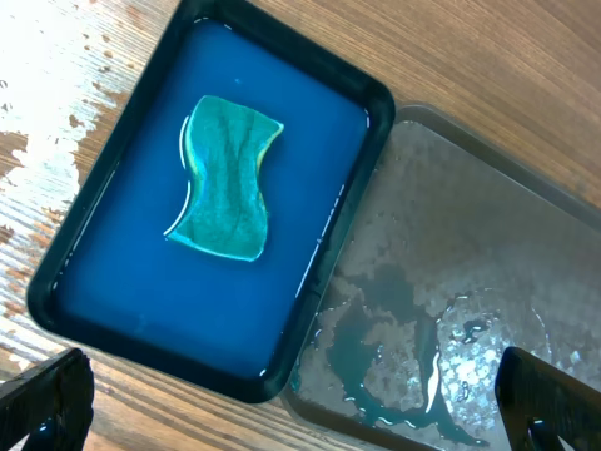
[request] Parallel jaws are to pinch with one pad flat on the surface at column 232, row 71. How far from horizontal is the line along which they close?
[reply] 89°
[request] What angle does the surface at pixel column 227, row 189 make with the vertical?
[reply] 90°
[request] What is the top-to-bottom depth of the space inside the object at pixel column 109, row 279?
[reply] 0.029 m
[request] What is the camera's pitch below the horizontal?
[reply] 73°
